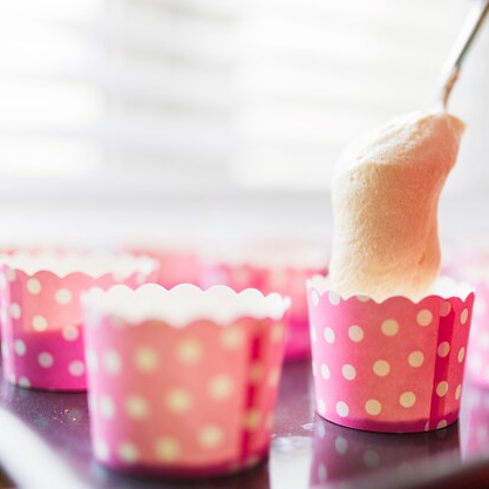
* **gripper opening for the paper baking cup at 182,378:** 6.0cm
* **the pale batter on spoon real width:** 3.6cm
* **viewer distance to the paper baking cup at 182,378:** 35.7cm
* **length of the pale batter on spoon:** 6.4cm
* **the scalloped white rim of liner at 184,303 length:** 6.7cm
